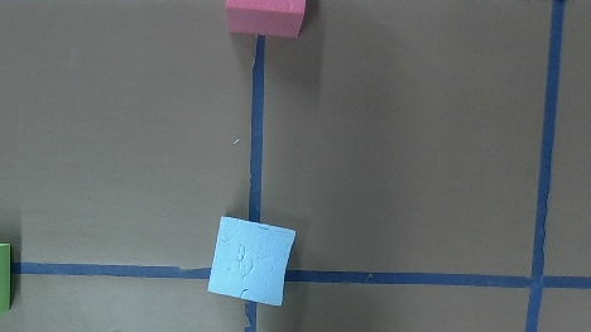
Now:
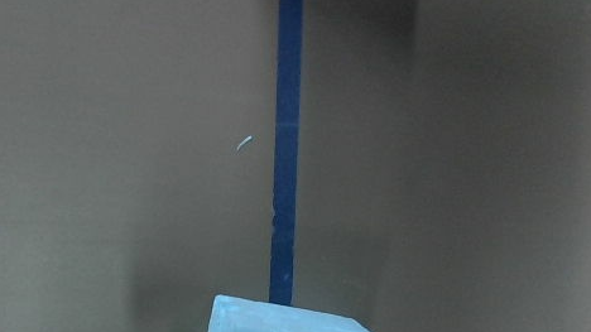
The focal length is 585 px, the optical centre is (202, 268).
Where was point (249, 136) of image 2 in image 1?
[238, 139]
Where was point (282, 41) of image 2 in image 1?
[254, 93]
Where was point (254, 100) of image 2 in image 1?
[240, 121]
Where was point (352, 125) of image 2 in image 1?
[289, 133]
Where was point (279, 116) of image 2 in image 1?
[253, 129]
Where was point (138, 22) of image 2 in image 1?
[186, 86]
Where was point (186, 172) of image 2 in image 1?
[208, 156]
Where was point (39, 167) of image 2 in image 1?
[139, 154]
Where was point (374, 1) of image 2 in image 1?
[299, 73]
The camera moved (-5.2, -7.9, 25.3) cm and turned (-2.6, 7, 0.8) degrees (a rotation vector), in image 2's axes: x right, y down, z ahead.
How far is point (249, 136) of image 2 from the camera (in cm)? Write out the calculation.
Match in image 1: (238, 139)
Lens distortion: small
Without the rotation = (238, 139) rotated by (2.6, -7, -0.8) degrees = (164, 111)
Shift in x = 164 − 249 = -85 px
Pixels from centre = 164 − 202 = -38 px
Depth = (focal length × move right − pixels from centre × move ahead) ÷ shift = (585 × (-5.2) − (-38) × 25.3) ÷ (-85) = (-3042 − (-961.4)) ÷ (-85) = -2080.6 ÷ (-85) = 24.5 cm
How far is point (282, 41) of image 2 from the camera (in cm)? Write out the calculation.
Match in image 1: (254, 93)
Lens distortion: small
Without the rotation = (254, 93) rotated by (2.6, -7, -0.8) degrees = (180, 64)
Shift in x = 180 − 282 = -102 px
Pixels from centre = 180 − 202 = -22 px
Depth = (focal length × move right − pixels from centre × move ahead) ÷ shift = (585 × (-5.2) − (-22) × 25.3) ÷ (-102) = (-3042 − (-556.6)) ÷ (-102) = -2485.4 ÷ (-102) = 24.4 cm
